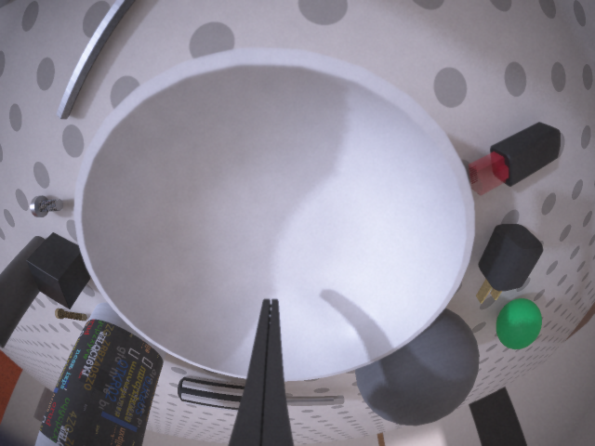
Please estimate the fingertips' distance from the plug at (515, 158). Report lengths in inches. 4 inches
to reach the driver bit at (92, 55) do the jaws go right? no
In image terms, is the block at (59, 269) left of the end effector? yes
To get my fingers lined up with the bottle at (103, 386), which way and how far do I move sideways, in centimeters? left 9 centimeters
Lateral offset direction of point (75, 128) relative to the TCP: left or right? left
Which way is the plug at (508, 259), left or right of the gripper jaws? right
